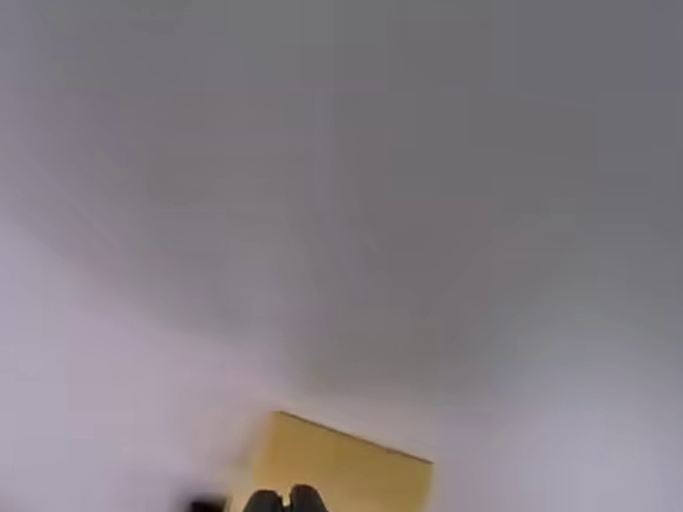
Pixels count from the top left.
Query: the depth at the spot at pixel [471, 393]?
(A) 45 mm (B) 100 mm (C) 219 mm (D) 480 mm
Result: (B)
Query: What depth would a depth sensor at the camera report for the spot at pixel [206, 209]?
(A) 48 mm (B) 77 mm (C) 18 mm (D) 30 mm
Result: (B)
Query: What is the depth value of the spot at pixel [105, 229]?
(A) 22 mm (B) 35 mm (C) 54 mm (D) 85 mm
Result: (D)
Query: What's the distance between the spot at pixel [547, 264] and the spot at pixel [206, 209]?
(A) 39 mm (B) 19 mm (C) 9 mm
Result: (A)
Query: Given the spot at pixel [140, 337] and the spot at pixel [547, 264], return the one farther from the camera.
(A) the spot at pixel [140, 337] (B) the spot at pixel [547, 264]
Result: (A)
